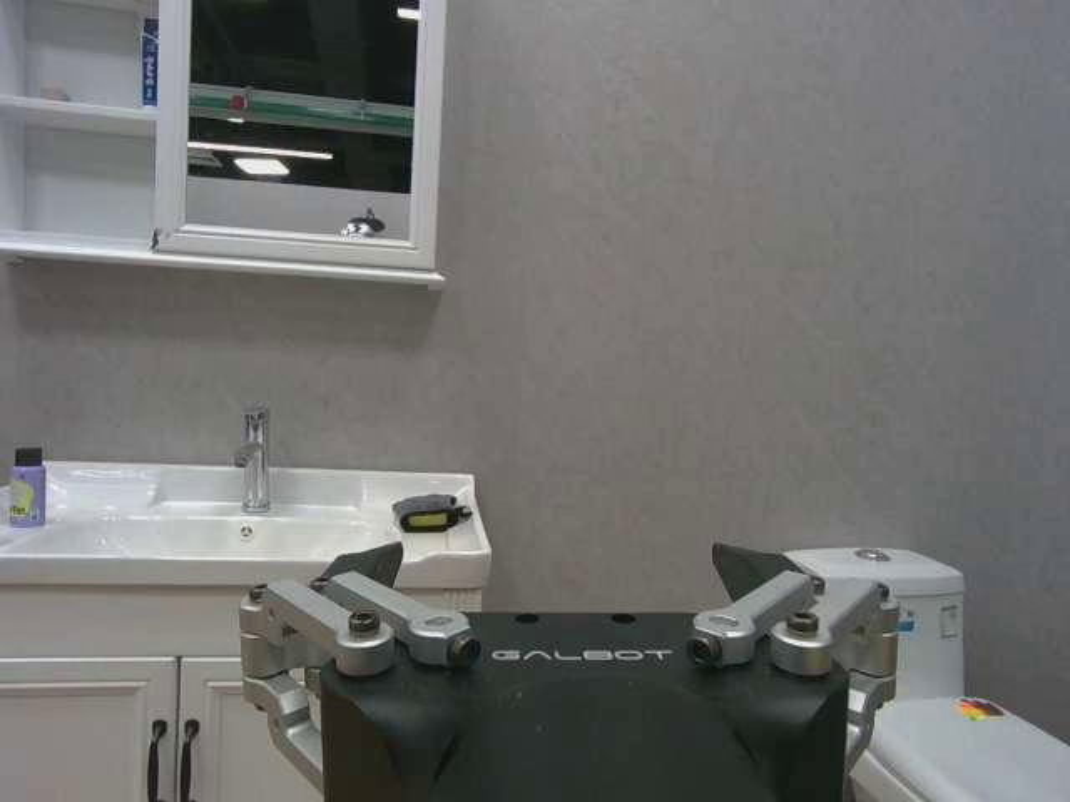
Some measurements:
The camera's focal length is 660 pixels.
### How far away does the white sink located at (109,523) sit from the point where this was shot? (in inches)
Roughly 42.1in.

